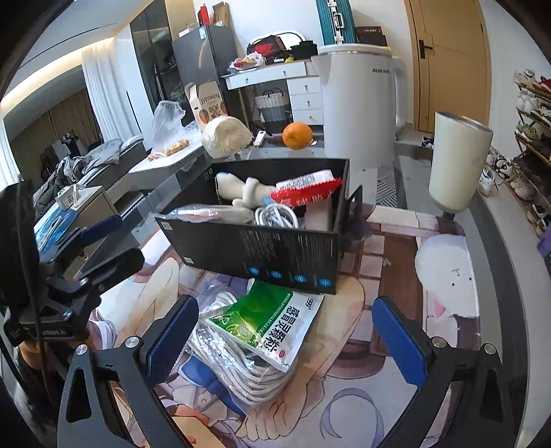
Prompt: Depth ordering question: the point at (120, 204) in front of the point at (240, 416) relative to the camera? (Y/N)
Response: N

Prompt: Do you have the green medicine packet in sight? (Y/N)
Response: Y

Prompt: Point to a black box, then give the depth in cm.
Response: (262, 252), 16.5 centimetres

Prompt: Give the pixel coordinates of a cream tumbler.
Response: (458, 162)

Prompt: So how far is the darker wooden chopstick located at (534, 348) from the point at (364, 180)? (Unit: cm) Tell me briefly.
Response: I can't find the darker wooden chopstick in this picture.

